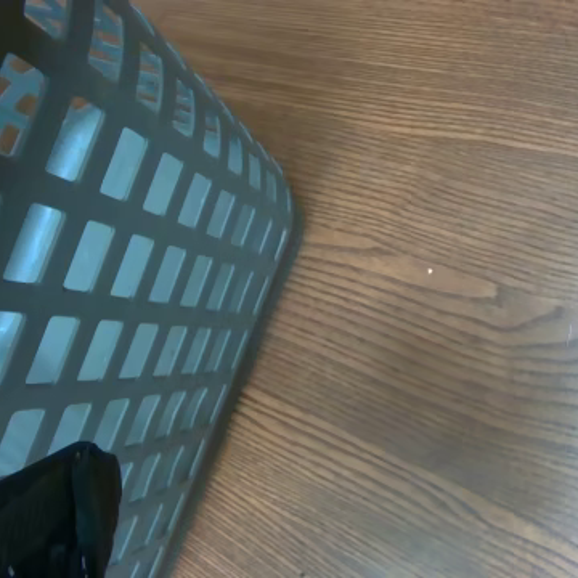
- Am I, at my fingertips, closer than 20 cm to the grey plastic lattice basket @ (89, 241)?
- yes
